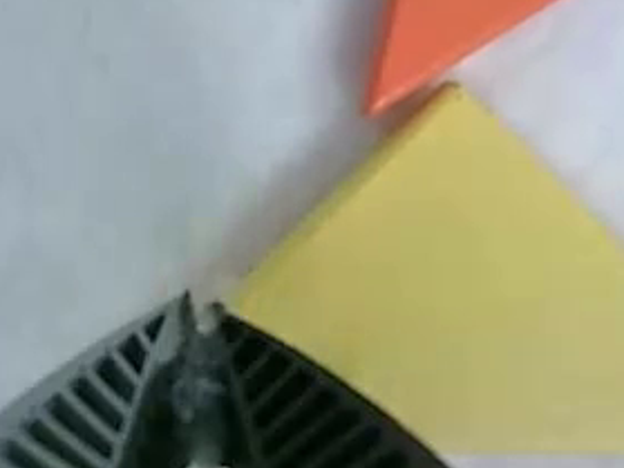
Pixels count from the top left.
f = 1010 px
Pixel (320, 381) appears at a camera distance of 11.3cm.
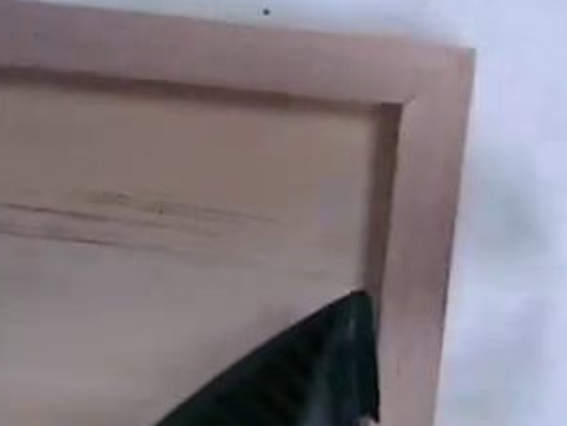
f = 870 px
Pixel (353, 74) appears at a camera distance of 13.8cm.
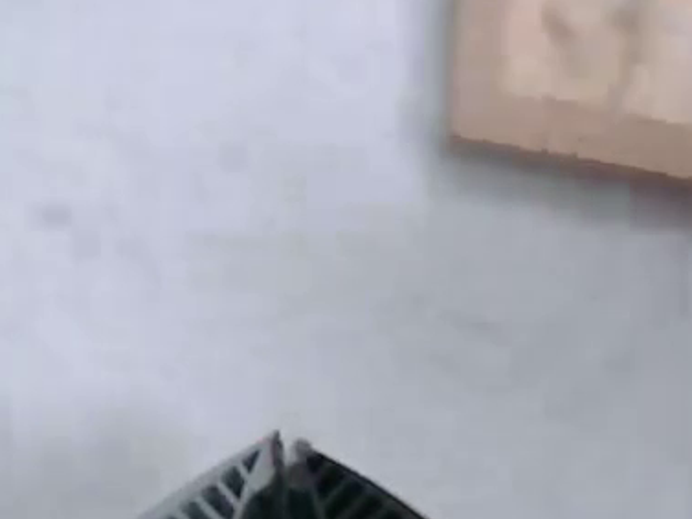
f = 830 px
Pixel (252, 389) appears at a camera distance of 16.1cm.
